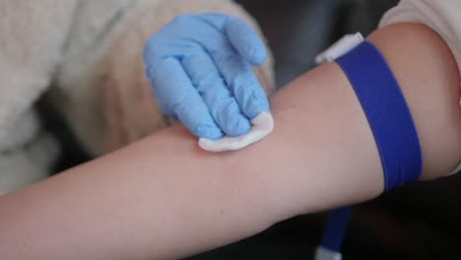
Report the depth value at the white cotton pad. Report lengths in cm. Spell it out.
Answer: Fifty-five centimetres.
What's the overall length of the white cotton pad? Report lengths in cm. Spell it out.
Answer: Five centimetres.
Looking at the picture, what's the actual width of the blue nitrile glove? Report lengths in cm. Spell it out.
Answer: Nine centimetres.
